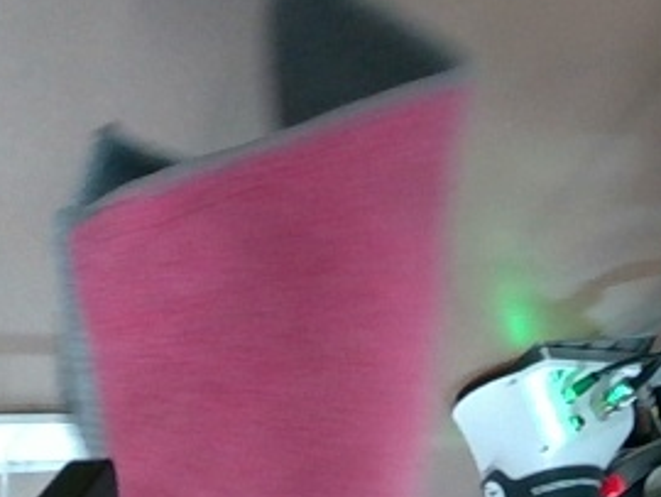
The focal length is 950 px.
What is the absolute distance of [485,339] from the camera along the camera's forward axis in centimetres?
95.2

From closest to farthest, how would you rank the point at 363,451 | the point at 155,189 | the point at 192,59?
the point at 155,189 → the point at 363,451 → the point at 192,59

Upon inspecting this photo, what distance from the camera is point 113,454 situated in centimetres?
28.0

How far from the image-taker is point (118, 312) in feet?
0.891

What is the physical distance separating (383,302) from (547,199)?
496 millimetres

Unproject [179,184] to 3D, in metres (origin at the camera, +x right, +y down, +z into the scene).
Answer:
(-0.040, -0.018, 0.265)

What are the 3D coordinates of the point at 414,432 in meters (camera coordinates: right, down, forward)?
(0.027, 0.056, 0.301)

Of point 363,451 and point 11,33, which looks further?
point 11,33

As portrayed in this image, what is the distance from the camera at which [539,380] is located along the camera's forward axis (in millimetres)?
1014

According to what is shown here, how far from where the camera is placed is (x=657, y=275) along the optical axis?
0.909 metres

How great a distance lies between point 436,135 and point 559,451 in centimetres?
79.4

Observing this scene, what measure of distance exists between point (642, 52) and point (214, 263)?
439 millimetres

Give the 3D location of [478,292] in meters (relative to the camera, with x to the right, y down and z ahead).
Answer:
(0.136, 0.040, 0.867)

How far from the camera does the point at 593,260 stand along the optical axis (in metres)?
0.853

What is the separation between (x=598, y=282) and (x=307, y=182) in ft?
2.229

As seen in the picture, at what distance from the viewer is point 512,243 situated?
0.800 m

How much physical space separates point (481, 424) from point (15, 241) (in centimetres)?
56.9

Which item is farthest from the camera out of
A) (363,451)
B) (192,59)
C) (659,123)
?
(659,123)

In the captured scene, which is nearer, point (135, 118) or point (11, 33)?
point (11, 33)

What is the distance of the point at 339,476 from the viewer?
29.5 cm

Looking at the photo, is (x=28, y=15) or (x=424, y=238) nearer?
(x=424, y=238)

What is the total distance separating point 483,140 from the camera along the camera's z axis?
66.7 cm

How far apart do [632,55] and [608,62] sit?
0.018 metres
